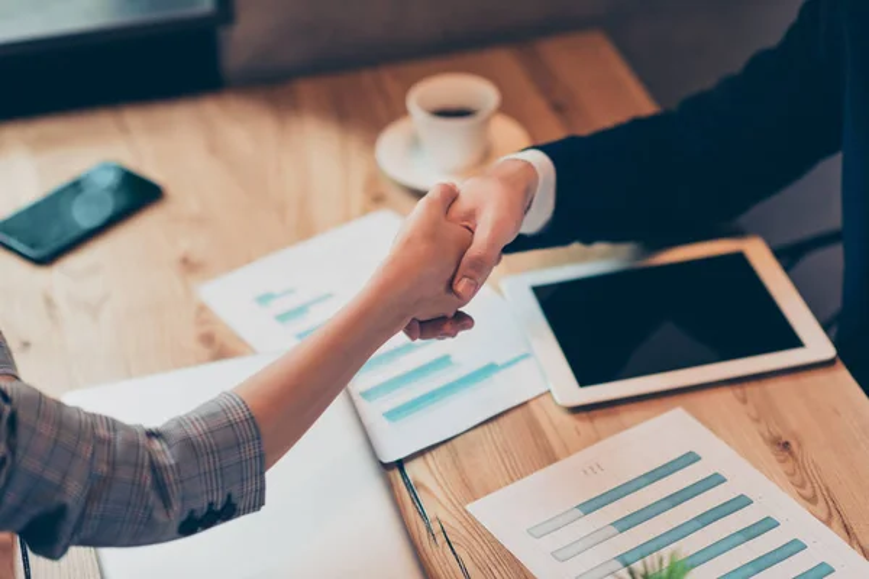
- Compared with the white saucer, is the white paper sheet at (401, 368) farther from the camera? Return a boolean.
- False
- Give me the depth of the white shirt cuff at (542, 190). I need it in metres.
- Its depth is about 1.27 m.
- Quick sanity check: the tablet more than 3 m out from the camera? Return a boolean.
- False
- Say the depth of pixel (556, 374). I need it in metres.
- Maybe 1.17 m.
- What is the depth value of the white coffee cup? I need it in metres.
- Maybe 1.34 m.
